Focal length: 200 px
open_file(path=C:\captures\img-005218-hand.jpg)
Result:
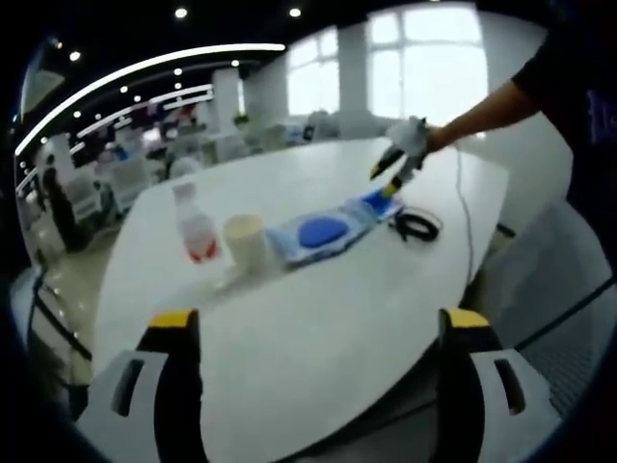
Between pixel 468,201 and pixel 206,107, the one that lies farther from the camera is pixel 206,107.
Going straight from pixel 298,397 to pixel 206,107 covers 6.08 metres.
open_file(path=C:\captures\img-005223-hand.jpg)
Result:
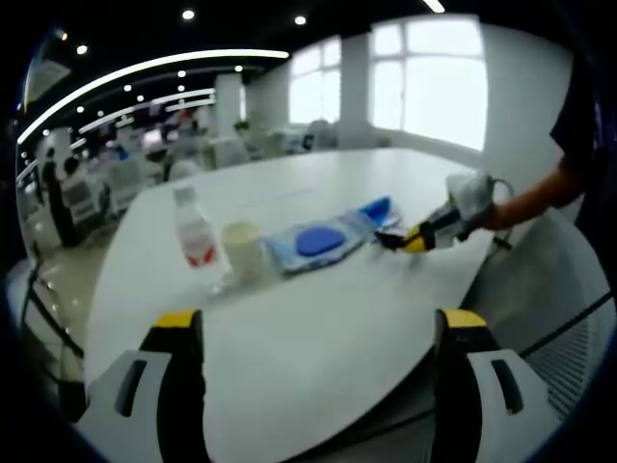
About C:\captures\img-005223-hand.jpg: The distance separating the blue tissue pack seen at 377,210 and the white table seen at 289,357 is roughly 0.43 metres.
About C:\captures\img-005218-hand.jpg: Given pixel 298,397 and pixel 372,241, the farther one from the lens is pixel 372,241.
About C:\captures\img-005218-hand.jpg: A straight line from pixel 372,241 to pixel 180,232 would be 0.34 metres long.
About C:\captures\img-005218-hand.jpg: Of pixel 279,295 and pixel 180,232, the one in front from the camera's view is pixel 180,232.
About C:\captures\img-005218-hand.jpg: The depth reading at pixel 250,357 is 0.20 metres.
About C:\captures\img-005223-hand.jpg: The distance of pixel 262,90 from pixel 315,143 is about 3.85 metres.
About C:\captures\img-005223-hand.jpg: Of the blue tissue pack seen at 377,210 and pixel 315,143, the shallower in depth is the blue tissue pack seen at 377,210.
